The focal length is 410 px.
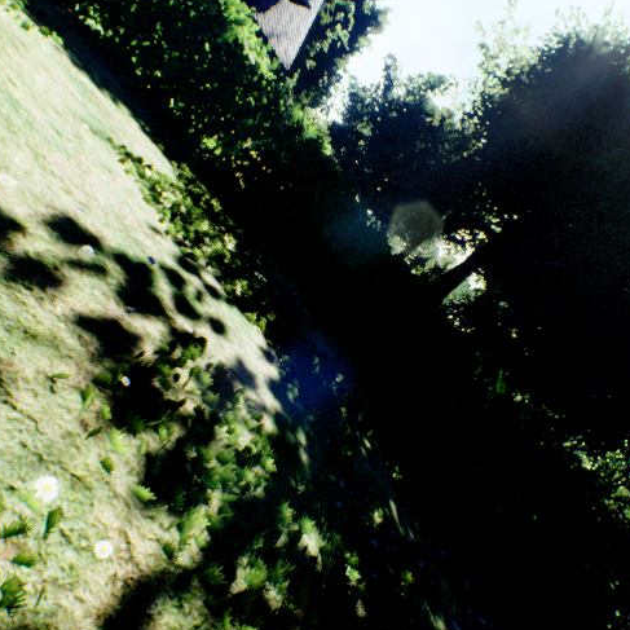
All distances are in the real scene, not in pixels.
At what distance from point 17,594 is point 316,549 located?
1.94m

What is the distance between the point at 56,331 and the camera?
2.11 metres

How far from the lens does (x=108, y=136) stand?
449 cm

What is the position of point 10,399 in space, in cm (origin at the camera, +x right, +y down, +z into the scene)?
(-117, 32, 169)

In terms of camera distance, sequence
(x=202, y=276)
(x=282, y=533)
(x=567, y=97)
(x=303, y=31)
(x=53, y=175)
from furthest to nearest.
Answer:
(x=567, y=97), (x=303, y=31), (x=202, y=276), (x=53, y=175), (x=282, y=533)

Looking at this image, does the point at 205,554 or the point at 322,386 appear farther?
the point at 322,386

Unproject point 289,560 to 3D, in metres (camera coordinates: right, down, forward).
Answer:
(-0.14, 1.41, 2.48)

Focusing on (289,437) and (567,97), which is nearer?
(289,437)

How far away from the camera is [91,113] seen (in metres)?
4.49

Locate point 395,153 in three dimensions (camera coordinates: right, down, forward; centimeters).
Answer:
(1179, -2362, 5855)

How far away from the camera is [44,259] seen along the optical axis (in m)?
2.38

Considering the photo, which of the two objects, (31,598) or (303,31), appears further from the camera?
(303,31)

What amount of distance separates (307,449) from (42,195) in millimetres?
2809

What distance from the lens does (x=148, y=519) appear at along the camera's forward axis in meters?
1.86

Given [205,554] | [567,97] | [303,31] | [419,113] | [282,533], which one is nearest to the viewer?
[205,554]

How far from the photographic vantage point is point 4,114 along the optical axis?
9.61 ft

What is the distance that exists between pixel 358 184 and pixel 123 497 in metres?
67.5

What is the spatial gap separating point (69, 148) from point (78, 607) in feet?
11.0

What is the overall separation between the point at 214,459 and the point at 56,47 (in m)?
5.30

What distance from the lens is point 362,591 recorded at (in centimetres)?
298

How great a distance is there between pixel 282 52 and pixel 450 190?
26.7 meters

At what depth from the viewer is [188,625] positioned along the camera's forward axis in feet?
5.61

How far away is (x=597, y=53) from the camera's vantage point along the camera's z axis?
84.9ft
